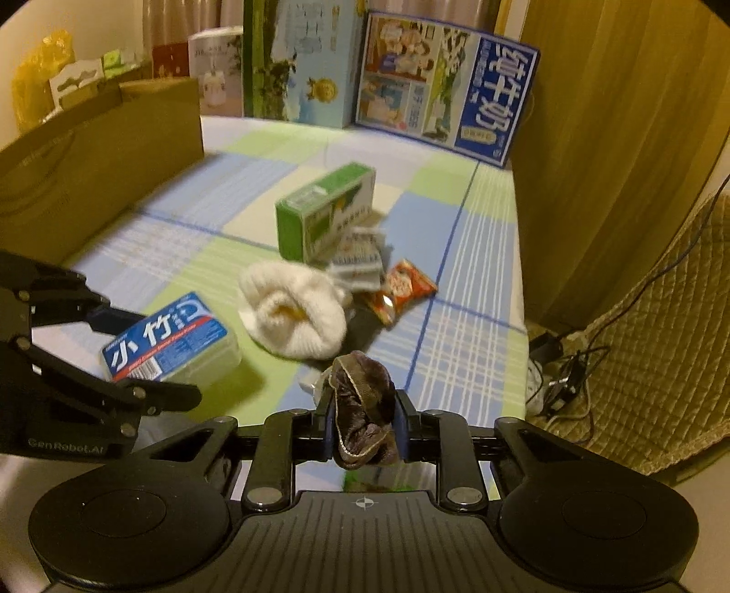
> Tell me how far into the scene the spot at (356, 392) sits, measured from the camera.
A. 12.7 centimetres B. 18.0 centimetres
A
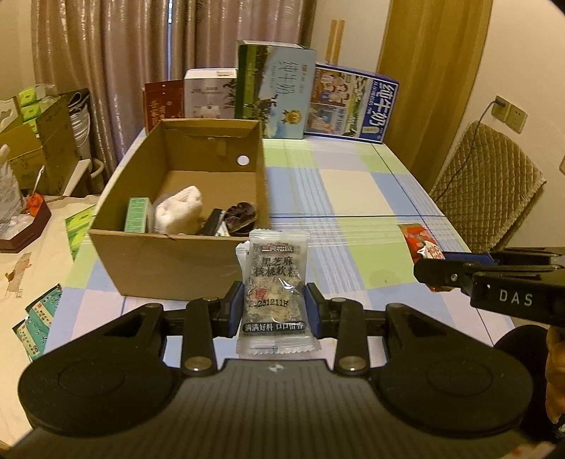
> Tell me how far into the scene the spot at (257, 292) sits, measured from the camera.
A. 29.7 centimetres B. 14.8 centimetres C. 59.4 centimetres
B
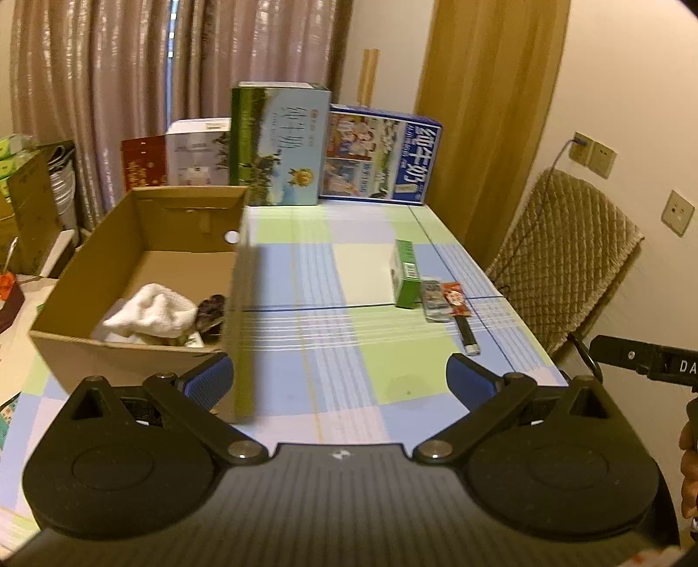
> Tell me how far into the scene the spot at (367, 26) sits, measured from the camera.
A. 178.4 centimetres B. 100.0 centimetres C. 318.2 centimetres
B
